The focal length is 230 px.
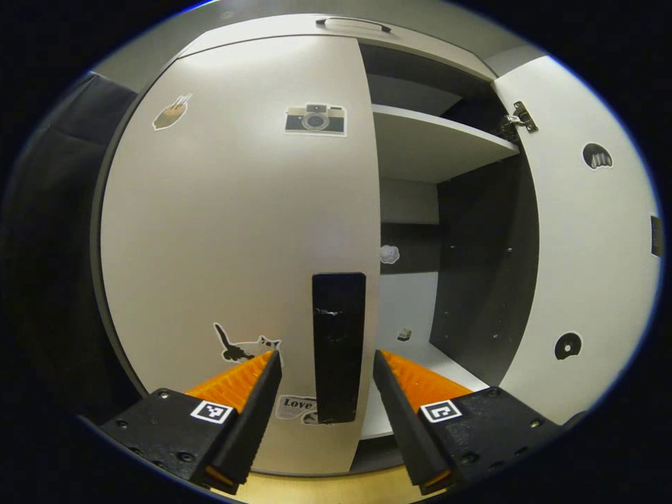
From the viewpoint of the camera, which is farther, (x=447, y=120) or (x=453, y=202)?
(x=453, y=202)

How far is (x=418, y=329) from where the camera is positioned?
459mm

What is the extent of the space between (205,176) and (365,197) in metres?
0.116

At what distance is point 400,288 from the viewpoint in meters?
0.448

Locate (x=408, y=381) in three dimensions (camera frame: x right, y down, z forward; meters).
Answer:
(0.041, 0.080, 0.099)

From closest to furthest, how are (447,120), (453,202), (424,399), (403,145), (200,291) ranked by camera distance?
1. (424,399)
2. (200,291)
3. (447,120)
4. (403,145)
5. (453,202)

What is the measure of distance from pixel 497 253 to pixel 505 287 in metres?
0.061

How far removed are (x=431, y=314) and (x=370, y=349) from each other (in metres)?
0.373

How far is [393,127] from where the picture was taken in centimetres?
21.0

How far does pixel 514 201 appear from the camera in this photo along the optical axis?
0.755 feet

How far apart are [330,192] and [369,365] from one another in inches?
5.86

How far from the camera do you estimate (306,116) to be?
139mm

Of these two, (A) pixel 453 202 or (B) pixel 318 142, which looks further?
(A) pixel 453 202

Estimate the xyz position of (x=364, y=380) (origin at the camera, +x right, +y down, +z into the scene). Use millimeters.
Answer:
(24, 119, 154)

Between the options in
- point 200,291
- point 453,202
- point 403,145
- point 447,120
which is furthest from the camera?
point 453,202

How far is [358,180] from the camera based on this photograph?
14.6 centimetres

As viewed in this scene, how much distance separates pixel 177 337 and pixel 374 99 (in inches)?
19.40

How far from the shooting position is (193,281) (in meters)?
0.136

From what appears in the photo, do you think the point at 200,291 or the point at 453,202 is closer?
the point at 200,291

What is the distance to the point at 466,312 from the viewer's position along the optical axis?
0.345m

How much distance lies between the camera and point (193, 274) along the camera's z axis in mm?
135

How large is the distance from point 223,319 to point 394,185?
416 mm

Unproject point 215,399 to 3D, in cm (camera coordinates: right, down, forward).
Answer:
(-5.5, 7.7, 7.1)
